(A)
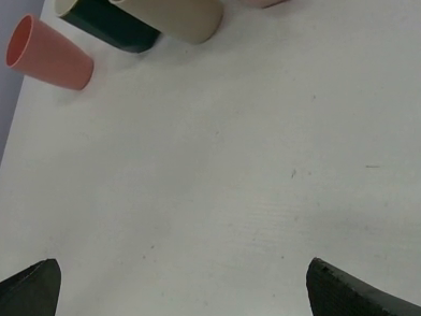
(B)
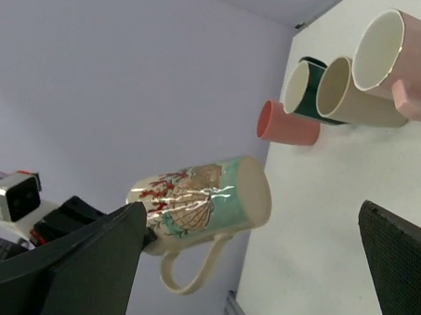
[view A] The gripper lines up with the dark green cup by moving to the left.
